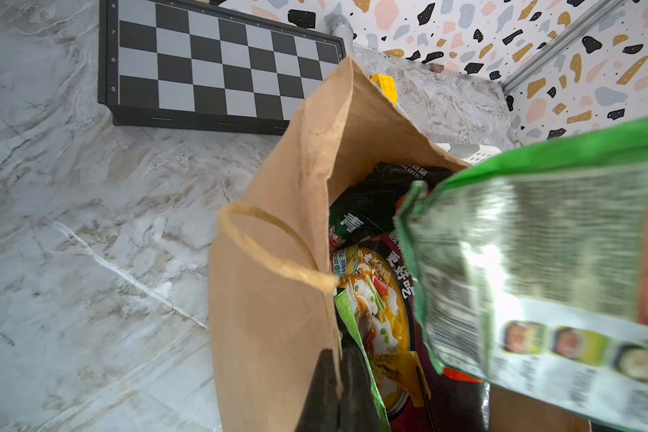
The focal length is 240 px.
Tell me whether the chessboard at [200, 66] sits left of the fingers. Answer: Yes
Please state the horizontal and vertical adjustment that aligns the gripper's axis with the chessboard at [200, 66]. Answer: Left by 0.197 meters, up by 0.119 meters
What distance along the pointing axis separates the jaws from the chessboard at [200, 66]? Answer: Roughly 0.331 meters
